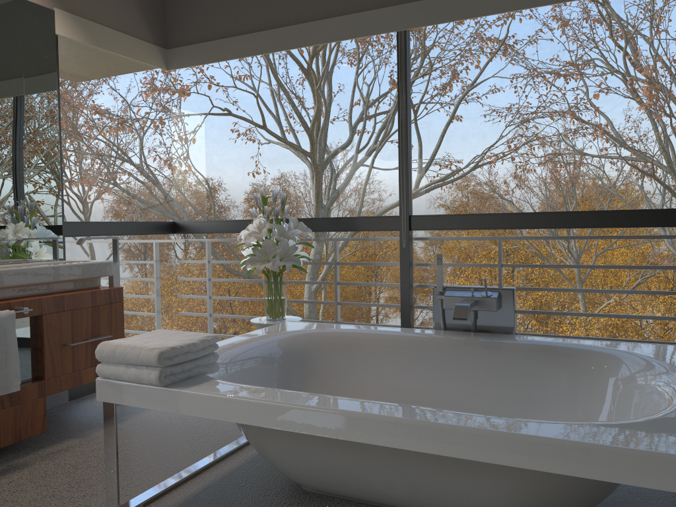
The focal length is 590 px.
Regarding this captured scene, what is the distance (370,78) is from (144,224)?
2784mm

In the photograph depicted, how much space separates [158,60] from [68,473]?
2.85 metres

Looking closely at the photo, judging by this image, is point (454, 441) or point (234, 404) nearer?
point (454, 441)

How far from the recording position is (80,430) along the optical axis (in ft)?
9.86

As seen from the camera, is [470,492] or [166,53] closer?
[470,492]

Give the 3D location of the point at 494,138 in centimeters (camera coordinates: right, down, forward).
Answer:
(136, -95, 508)

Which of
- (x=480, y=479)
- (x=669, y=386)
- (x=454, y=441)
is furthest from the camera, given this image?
(x=669, y=386)

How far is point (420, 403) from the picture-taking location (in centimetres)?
265

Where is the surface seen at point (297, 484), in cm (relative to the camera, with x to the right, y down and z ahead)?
(-16, 94, 233)

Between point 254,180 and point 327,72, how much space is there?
1045 cm

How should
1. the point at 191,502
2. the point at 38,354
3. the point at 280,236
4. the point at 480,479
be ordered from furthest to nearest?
the point at 280,236, the point at 38,354, the point at 191,502, the point at 480,479

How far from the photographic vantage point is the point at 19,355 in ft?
9.07

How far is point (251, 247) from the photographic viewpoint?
351 cm

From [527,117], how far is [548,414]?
11923mm

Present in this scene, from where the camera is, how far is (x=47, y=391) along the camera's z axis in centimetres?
284

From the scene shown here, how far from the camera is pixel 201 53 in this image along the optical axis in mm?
4127

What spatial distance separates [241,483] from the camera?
2.35m

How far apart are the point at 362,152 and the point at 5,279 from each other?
3623 mm

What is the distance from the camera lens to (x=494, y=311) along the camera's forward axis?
275cm

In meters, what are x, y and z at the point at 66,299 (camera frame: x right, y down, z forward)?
(-1.36, 0.26, 2.94)

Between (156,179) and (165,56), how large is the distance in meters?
11.9

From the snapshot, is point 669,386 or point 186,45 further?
point 186,45

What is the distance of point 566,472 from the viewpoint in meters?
1.39
